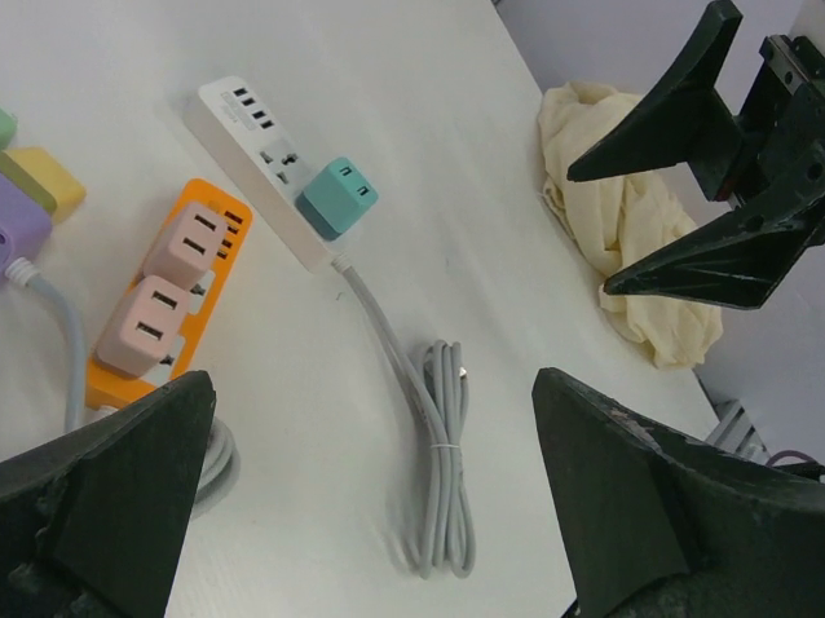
Centering the tool tip on the white power strip located at x=239, y=132 calls for a sideways translation of 9.8 centimetres to the left.
The teal plug located at x=338, y=197 is located 25.5 centimetres from the end effector's fingertips.
Only counting the approach direction, the white power strip located at x=239, y=132 is forward of the fingertip plane by 27.6 centimetres.
